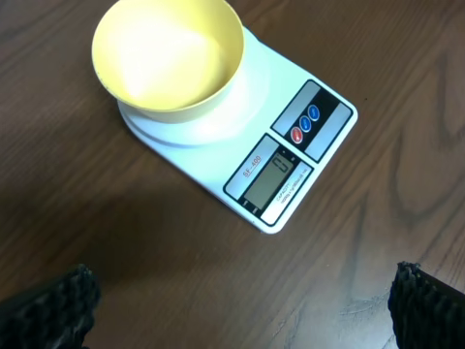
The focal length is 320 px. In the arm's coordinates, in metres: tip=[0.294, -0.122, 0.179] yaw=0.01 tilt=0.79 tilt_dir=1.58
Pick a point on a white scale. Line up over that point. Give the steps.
White scale: pixel (279, 160)
Spot straight below the gripper: (245, 284)
Error right in the picture: about 0.030 m
Error up in the picture: about 0.106 m
Picture right, in the arm's axes = (cos(yaw), sin(yaw)) = (cos(0.01), sin(0.01)) = (1.000, 0.010)
Picture up, in the arm's axes = (-sin(yaw), cos(yaw)) = (-0.010, 1.000)
Move = error right * picture right + error up * picture up = 0.030 * (1.000, 0.010) + 0.106 * (-0.010, 1.000) = (0.029, 0.106) m
Target = tip + move = (0.294, -0.122) + (0.029, 0.106) = (0.323, -0.016) m
Length of the move = sqrt(0.029^2 + 0.106^2) = 0.110 m
Lined up before the move (within 0.02 m)? 0.110 >= 0.02, so no
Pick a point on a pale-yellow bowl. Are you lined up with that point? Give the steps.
Pale-yellow bowl: pixel (169, 52)
Spot straight below the gripper: (245, 284)
Error right in the picture: about -0.071 m
Error up in the picture: about 0.199 m
Picture right, in the arm's axes = (cos(yaw), sin(yaw)) = (cos(0.01), sin(0.01)) = (1.000, 0.010)
Picture up, in the arm's axes = (-sin(yaw), cos(yaw)) = (-0.010, 1.000)
Move = error right * picture right + error up * picture up = -0.071 * (1.000, 0.010) + 0.199 * (-0.010, 1.000) = (-0.073, 0.198) m
Target = tip + move = (0.294, -0.122) + (-0.073, 0.198) = (0.221, 0.076) m
Length of the move = sqrt((-0.073)^2 + 0.198^2) = 0.211 m
Lined up (within 0.02 m)? 0.211 >= 0.02, so no
